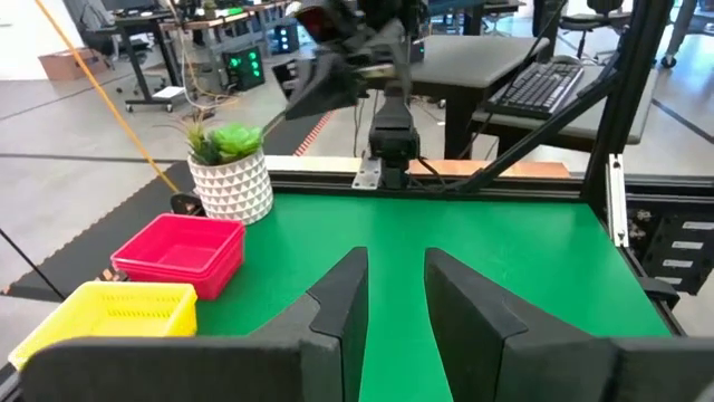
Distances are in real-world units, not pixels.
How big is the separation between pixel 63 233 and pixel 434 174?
7.868ft

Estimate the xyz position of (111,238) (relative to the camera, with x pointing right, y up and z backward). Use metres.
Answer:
(-1.428, -0.197, -2.056)

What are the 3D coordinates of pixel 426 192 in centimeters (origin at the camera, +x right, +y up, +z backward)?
(12.8, 2.2, -69.4)

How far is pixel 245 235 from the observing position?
2.101ft

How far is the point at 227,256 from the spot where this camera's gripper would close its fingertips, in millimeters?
456

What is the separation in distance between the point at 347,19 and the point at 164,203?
2.34 m

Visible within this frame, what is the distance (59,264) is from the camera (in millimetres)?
1894

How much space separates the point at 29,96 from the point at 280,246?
6.02 meters

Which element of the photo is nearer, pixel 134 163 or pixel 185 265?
pixel 185 265

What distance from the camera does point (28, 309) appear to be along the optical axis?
5.398 ft

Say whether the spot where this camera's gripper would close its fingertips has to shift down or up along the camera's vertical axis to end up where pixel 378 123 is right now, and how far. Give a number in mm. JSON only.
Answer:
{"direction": "up", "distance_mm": 164}

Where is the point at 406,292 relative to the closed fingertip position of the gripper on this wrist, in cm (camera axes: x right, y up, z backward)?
(5.5, -10.3, -39.2)

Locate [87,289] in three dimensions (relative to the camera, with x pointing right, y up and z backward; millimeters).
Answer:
(-339, -107, -445)

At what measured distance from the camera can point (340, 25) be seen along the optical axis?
375 millimetres

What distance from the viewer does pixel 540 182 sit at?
695 millimetres

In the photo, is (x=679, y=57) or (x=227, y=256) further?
(x=679, y=57)

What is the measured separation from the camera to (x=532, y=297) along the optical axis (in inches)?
18.74

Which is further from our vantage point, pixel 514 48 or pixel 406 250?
pixel 514 48

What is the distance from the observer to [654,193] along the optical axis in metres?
0.66

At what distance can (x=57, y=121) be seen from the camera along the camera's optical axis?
12.928 ft

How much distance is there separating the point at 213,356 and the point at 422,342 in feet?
1.42

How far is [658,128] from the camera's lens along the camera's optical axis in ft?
9.84

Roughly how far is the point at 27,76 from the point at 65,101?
1177mm

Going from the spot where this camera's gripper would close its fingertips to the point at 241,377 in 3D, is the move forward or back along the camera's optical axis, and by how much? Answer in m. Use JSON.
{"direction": "back", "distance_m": 0.073}

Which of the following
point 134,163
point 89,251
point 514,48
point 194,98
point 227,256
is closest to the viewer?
point 227,256

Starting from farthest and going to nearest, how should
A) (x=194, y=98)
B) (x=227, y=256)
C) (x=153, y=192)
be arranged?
(x=194, y=98) > (x=153, y=192) > (x=227, y=256)

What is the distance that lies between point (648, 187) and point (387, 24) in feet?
1.92
